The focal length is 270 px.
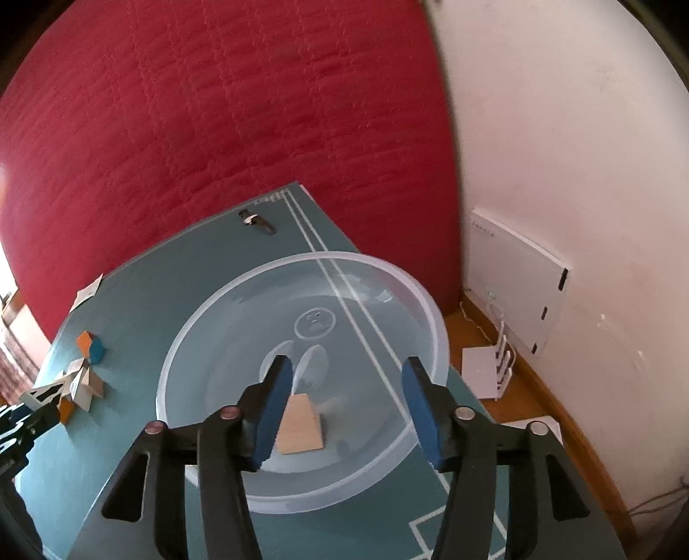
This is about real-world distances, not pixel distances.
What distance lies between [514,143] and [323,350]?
2.201 ft

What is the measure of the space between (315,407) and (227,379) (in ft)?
0.288

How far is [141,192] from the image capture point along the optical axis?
0.512m

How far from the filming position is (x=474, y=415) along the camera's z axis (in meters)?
0.072

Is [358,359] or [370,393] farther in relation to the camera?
[358,359]

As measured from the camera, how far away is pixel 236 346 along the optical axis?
233 mm

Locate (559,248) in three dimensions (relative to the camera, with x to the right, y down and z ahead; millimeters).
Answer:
(526, -105, 488)

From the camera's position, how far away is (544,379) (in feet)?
2.099

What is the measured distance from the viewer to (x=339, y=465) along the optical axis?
0.446 ft

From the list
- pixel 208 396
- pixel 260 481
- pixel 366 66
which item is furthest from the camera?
pixel 366 66

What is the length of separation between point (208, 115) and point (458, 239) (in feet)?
2.933

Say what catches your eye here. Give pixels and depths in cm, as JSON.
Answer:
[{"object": "white box", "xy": [516, 280], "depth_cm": 68.0}, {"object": "tan block", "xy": [301, 426], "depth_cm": 14.9}]

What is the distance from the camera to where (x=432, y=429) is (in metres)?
0.073

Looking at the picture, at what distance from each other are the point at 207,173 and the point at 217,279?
0.387m

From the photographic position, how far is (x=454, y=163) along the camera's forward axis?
0.734 meters

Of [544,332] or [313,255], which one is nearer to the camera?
[313,255]

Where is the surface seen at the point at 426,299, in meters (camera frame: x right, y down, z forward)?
(0.059, 0.006, 0.185)

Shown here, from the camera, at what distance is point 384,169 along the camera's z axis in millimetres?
684
